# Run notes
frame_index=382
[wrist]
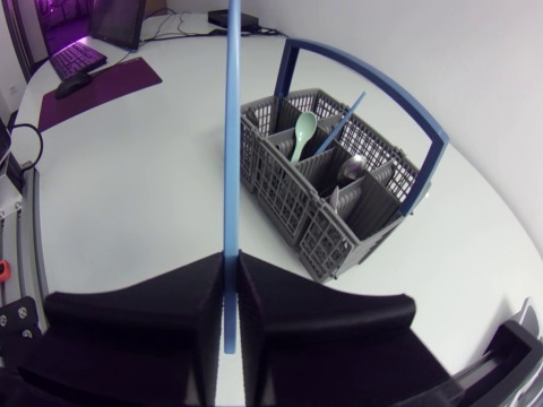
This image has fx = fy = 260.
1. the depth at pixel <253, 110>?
about 12.4 in
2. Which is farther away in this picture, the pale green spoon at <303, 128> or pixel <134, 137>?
pixel <134, 137>
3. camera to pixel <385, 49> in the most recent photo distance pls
about 23.3 in
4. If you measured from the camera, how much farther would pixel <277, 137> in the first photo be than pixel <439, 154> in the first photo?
about 4.8 in
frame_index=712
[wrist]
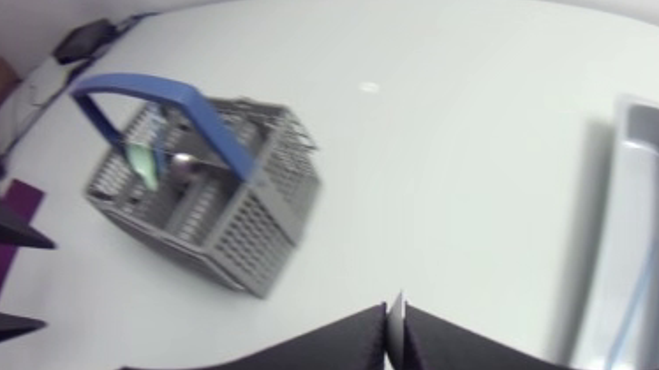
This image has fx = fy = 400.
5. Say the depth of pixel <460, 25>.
about 21.3 in
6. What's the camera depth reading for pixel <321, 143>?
about 18.9 in
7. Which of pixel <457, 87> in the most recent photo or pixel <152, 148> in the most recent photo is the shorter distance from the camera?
pixel <152, 148> in the most recent photo
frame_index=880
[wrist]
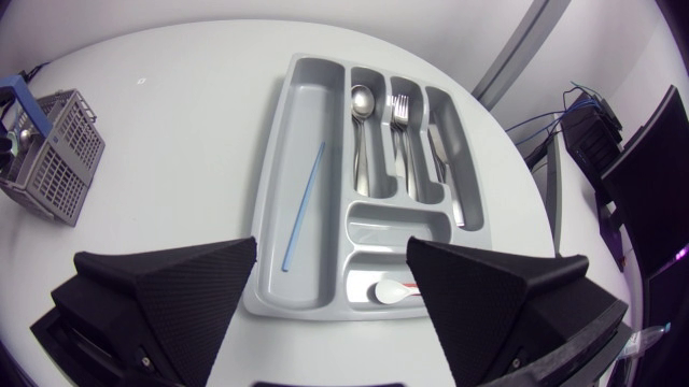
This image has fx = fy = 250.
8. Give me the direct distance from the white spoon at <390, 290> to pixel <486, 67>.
about 32.9 in
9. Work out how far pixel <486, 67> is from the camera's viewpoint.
about 26.8 in
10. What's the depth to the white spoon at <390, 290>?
about 9.6 in
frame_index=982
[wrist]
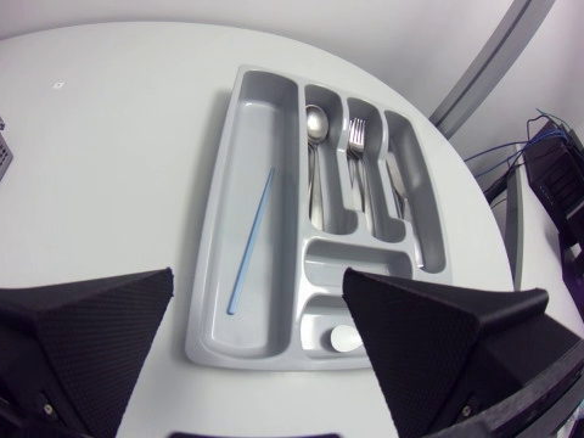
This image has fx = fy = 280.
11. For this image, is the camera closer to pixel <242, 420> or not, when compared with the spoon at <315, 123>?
yes
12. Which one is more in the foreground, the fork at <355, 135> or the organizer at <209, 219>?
the organizer
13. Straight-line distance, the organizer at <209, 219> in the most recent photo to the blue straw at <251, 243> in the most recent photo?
about 2.4 in
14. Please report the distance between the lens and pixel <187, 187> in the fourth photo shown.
about 11.2 in
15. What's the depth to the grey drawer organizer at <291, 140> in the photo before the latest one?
about 12.8 in
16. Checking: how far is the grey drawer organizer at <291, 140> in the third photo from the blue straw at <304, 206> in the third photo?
about 3.9 in
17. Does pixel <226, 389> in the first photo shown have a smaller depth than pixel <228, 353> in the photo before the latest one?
no
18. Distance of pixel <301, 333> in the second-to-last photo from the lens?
about 8.3 in
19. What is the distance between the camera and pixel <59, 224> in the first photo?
about 11.5 in
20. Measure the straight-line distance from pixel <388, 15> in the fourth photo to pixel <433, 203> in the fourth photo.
about 20.2 in
